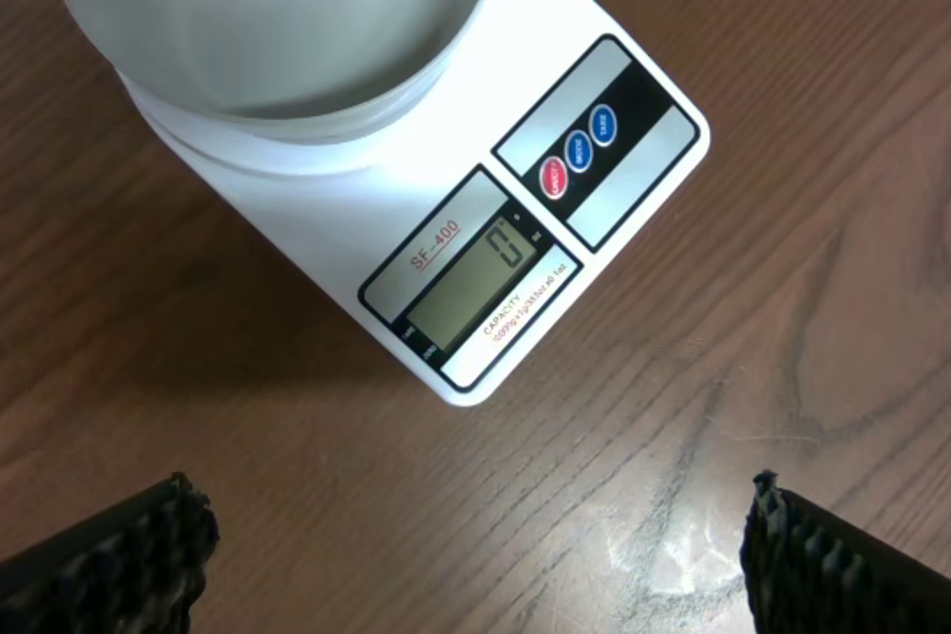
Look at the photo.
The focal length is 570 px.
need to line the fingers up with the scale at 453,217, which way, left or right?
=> Left
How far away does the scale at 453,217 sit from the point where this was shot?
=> 21.2 cm
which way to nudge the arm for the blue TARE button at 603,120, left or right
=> Right
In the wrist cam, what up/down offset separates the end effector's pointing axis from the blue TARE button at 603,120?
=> Up by 4.4 cm
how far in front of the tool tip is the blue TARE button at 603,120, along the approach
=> 16.1 cm
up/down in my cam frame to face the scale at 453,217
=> Up
